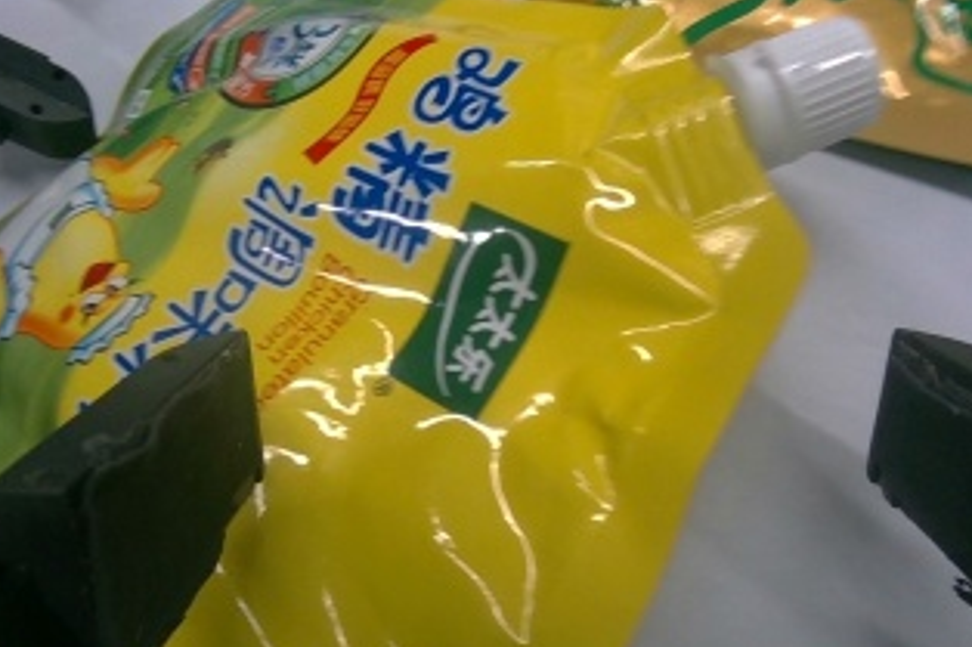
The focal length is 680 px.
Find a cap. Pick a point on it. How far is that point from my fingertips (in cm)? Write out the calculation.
Where the fingertips would meet: at (559, 357), depth ~ 11.2 cm
Cap: at (800, 78), depth ~ 11.5 cm
Forward = object depth - fingertip depth = 11.5 - 11.2 = 0.3 cm
Right of the fingertips ~ 4.2 cm
Down from the fingertips ~ -4.8 cm
Straight-line distance = sqrt(forward**2 + right**2 + down**2) = sqrt(0.3**2 + 4.2**2 + (-4.8)**2) = 6.4 cm
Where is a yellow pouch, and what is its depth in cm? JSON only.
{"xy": [428, 181], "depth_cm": 12.0}
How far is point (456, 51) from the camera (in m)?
0.13
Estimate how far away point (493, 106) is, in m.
0.12
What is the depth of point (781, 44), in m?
0.12
